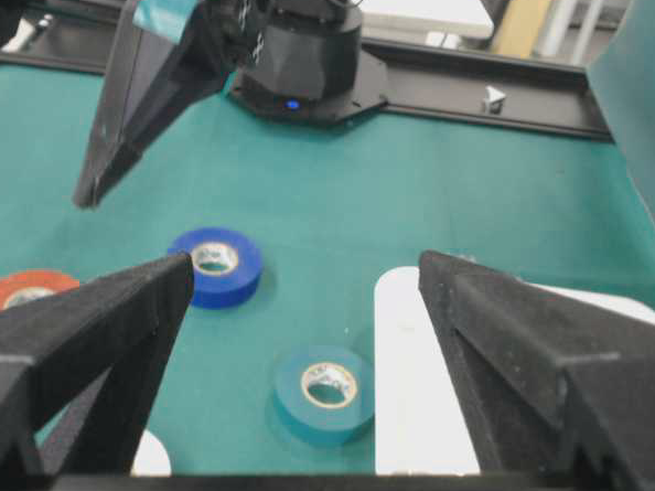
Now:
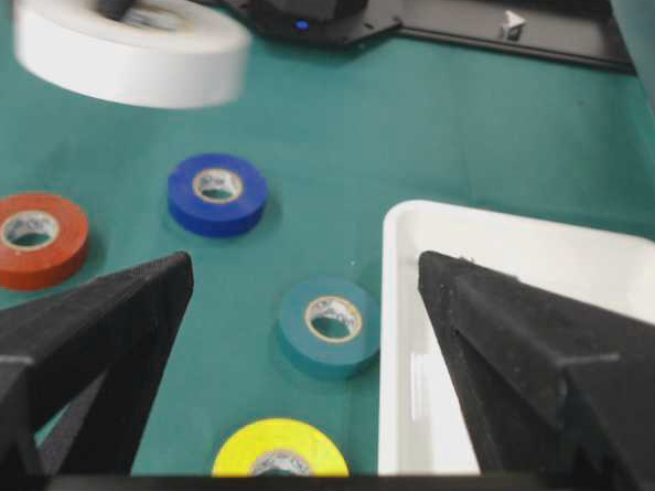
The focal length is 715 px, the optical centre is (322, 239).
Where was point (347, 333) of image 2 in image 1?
[343, 399]
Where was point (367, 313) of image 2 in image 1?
[362, 377]
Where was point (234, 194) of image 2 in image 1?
[230, 266]
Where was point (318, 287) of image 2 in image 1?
[313, 354]
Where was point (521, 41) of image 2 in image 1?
[502, 114]
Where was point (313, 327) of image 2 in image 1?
[309, 394]
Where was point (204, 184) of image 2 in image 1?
[201, 258]
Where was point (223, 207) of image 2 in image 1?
[219, 279]
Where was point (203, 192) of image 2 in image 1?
[200, 265]
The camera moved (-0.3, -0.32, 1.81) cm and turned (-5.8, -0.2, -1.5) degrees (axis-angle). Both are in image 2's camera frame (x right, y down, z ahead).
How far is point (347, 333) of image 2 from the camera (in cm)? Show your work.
In image 1: (343, 399)
Lens distortion: small
Corrected for the turn = (343, 399) rotated by (5.8, 0.2, 1.5) degrees = (342, 325)
Disparity in y = 325 − 333 = -8 px, too small to triangulate
Depth by eye ≈ 45.9 cm
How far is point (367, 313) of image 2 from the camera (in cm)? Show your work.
In image 1: (362, 377)
Lens distortion: small
Corrected for the turn = (362, 377) rotated by (5.8, 0.2, 1.5) degrees = (361, 304)
Disparity in y = 304 − 313 = -9 px, too small to triangulate
Depth by eye ≈ 45.9 cm
